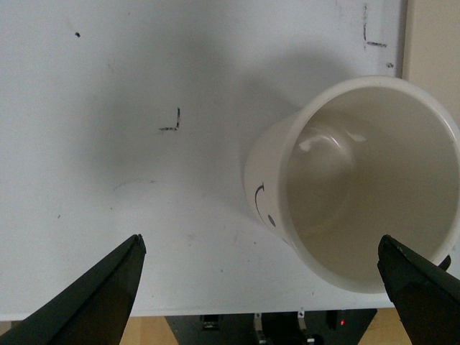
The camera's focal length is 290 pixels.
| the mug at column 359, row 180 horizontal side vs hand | right |
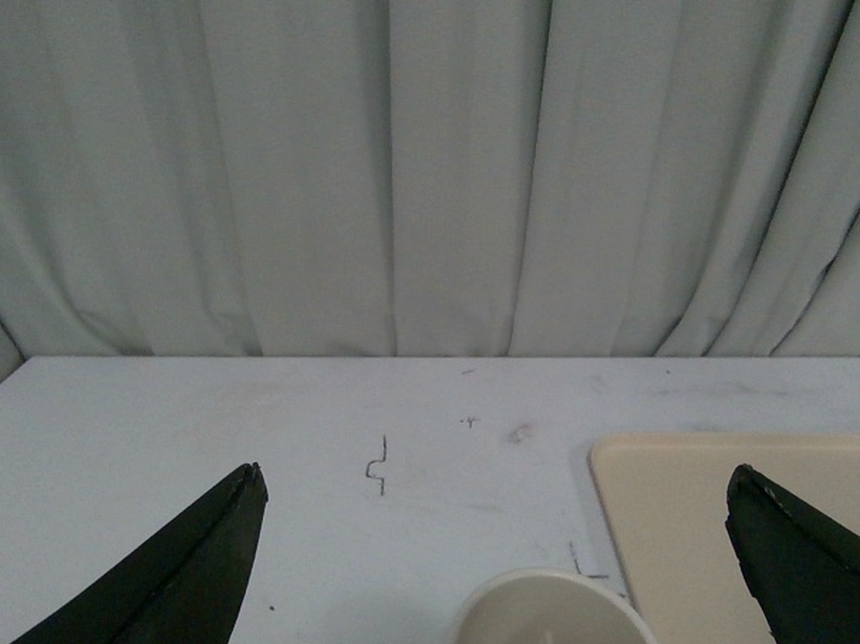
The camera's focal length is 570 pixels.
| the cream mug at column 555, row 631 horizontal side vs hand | right |
